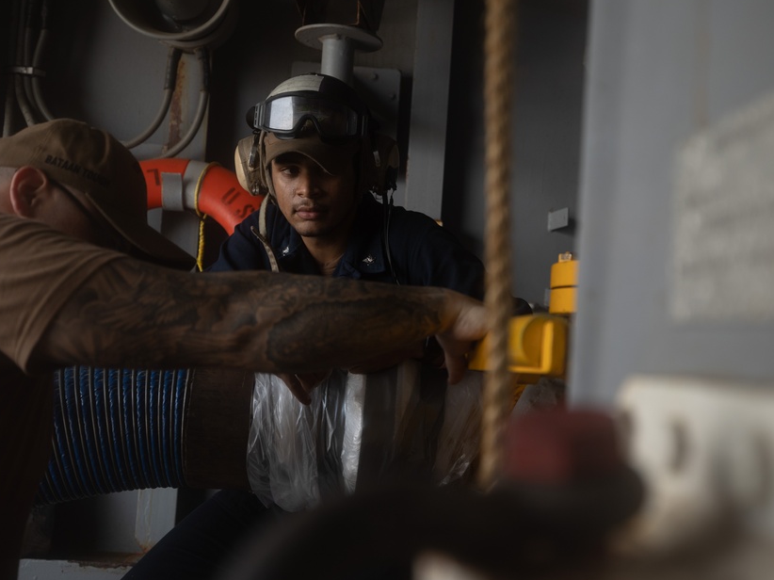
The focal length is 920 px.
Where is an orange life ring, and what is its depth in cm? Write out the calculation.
Location: (198, 190)
Edges: (143, 172), (259, 207)
Apparent span = √((259 - 143)² + (207 - 172)²) = 121 px
Physical span ≈ 25.2 cm
Depth = focal length × physical span / apparent span = 920 × 25.2 / 121 = 191.6 cm
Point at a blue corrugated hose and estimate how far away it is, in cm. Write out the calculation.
Location: (115, 431)
Edges: (36, 499), (188, 378)
Apparent span = √((188 - 36)² + (499 - 378)²) = 194 px
Physical span ≈ 29.5 cm
Depth = focal length × physical span / apparent span = 920 × 29.5 / 194 = 139.9 cm
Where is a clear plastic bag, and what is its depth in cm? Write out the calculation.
Location: (360, 432)
Edges: (249, 453), (480, 408)
Apparent span = √((480 - 249)² + (453 - 408)²) = 235 px
Physical span ≈ 32.1 cm
Depth = focal length × physical span / apparent span = 920 × 32.1 / 235 = 125.7 cm
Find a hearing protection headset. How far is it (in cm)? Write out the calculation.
Location: (330, 127)
Edges: (246, 118), (398, 167)
Apparent span = √((398 - 246)² + (167 - 118)²) = 160 px
Physical span ≈ 27.1 cm
Depth = focal length × physical span / apparent span = 920 × 27.1 / 160 = 155.8 cm
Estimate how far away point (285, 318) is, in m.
1.06
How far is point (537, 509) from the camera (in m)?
0.51
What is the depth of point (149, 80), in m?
2.11
